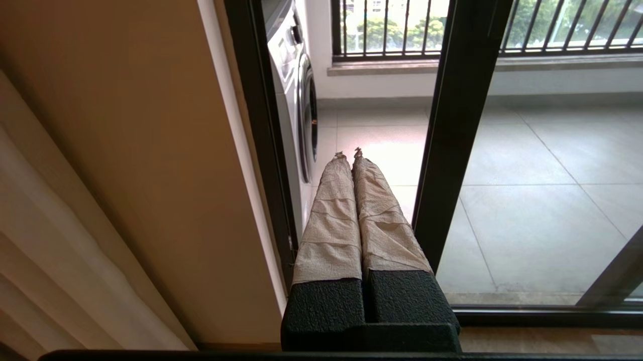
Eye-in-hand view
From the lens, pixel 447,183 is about 68 cm away.
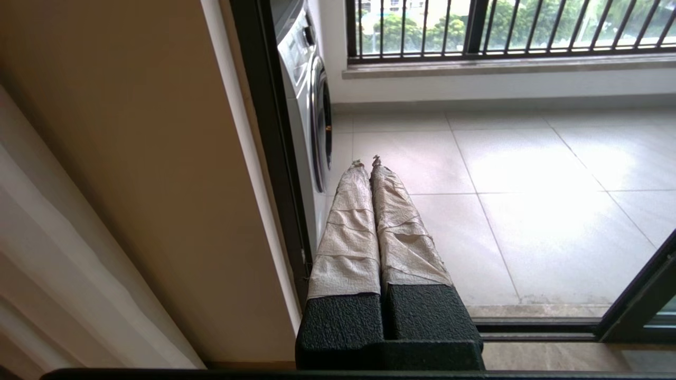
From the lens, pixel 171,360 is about 54 cm away.
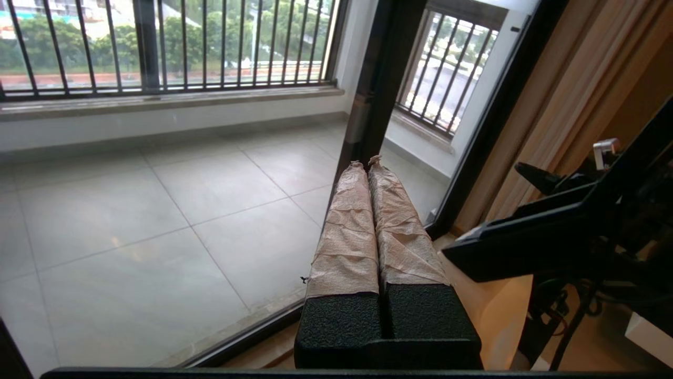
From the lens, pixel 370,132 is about 93 cm away.
